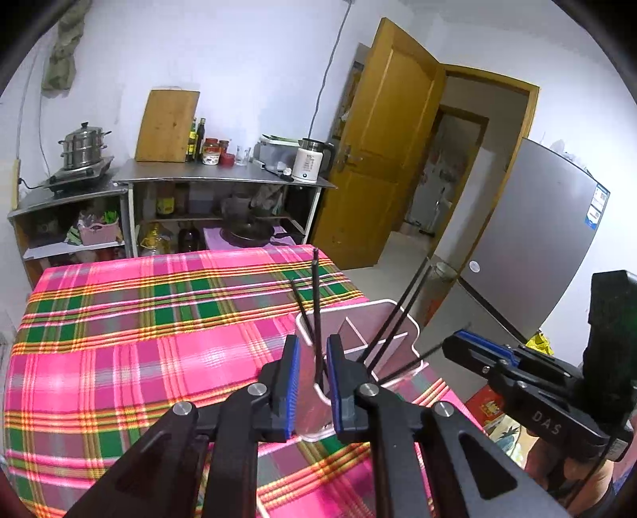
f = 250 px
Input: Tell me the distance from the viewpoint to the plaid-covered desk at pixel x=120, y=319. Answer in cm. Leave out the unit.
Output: 31.0
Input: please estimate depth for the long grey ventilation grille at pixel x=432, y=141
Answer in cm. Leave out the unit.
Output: Long grey ventilation grille not found.
